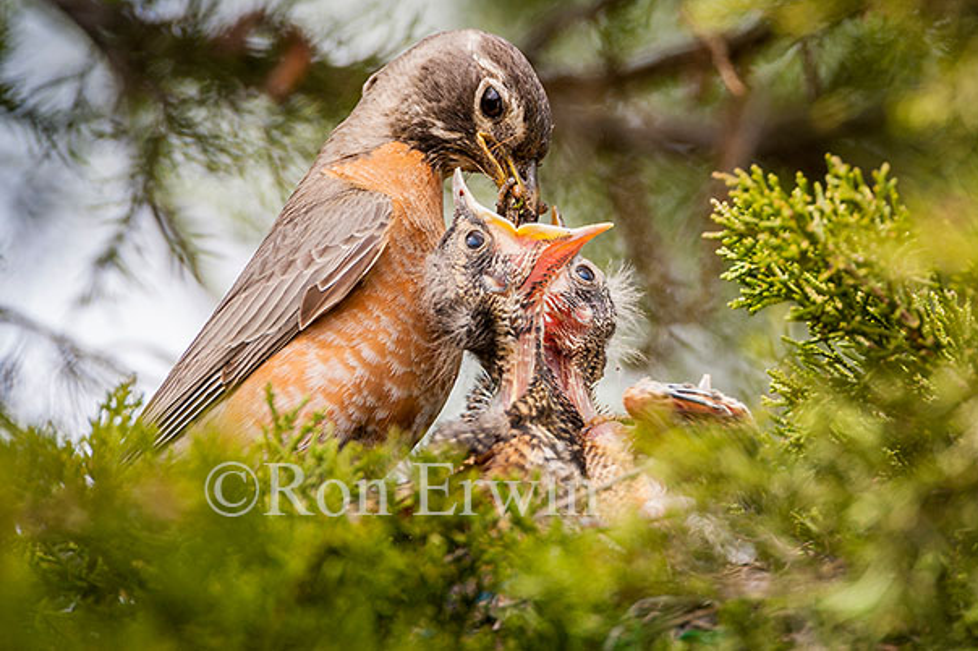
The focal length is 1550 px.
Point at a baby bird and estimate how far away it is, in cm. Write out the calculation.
Pixel: (507, 339)
Edge pixels: (459, 177), (527, 472)
Span in pixels = sqrt((527 - 459)^2 + (472 - 177)^2) = 303 px
True span ≈ 7.2 cm
Distance from the camera = focal length * true span / span in pixels = 1550 * 7.2 / 303 = 36.8 cm
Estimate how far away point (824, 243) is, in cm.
30.0
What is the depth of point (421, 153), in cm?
44.9
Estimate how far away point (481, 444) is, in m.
0.345
